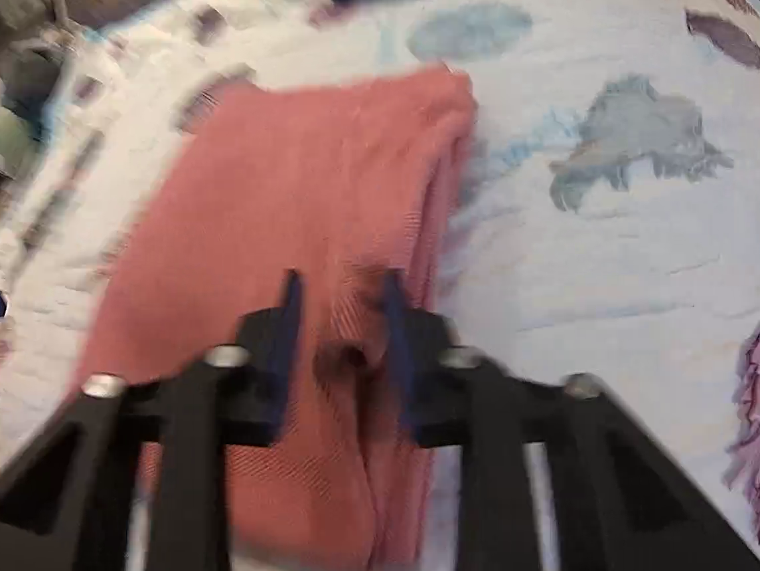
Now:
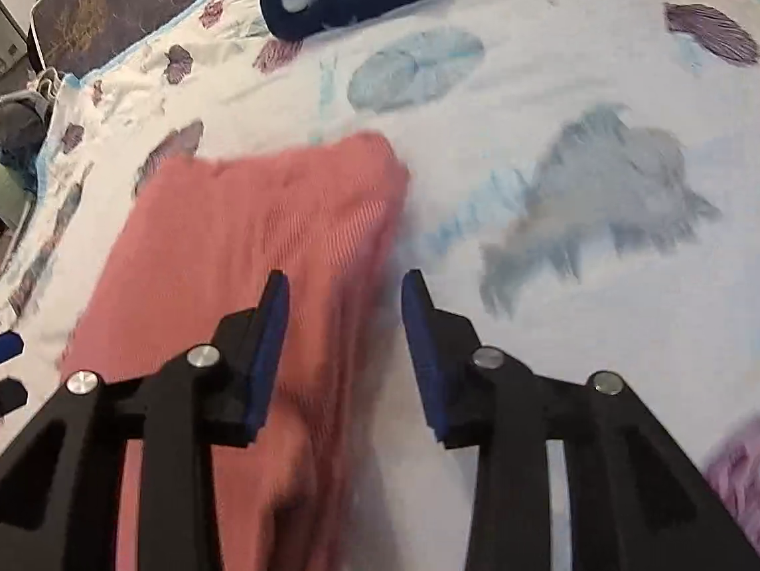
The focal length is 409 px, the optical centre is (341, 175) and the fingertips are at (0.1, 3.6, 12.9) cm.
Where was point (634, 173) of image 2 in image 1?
[664, 125]
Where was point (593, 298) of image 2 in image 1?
[641, 206]
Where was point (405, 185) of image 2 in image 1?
[476, 113]
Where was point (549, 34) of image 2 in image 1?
[587, 19]
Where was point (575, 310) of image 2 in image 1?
[628, 212]
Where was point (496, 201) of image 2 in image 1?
[557, 130]
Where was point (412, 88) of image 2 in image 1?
[471, 47]
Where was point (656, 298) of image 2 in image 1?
[689, 213]
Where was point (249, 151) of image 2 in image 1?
[316, 83]
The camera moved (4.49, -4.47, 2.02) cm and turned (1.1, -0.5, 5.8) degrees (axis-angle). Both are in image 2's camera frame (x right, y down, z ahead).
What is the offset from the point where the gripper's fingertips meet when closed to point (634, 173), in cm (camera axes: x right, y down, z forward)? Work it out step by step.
Match in image 1: (664, 125)
Lens distortion: too large to triangulate
Estimated depth ≈ 16.3 cm
Right of the camera ≈ 14.4 cm
Down from the camera ≈ -0.1 cm
Offset = (right, down, depth) - fingertips = (14.4, -0.1, 16.3) - (0.1, 3.6, 12.9) = (14.3, -3.7, 3.4) cm
Between the fingers? no
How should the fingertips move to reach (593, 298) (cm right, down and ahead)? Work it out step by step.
Match in image 1: (641, 206)
Lens distortion: too large to triangulate
Estimated depth ≈ 13.1 cm
Right of the camera ≈ 9.8 cm
Down from the camera ≈ 4.8 cm
Offset = (right, down, depth) - fingertips = (9.8, 4.8, 13.1) - (0.1, 3.6, 12.9) = (9.7, 1.2, 0.2) cm
Between the fingers? no
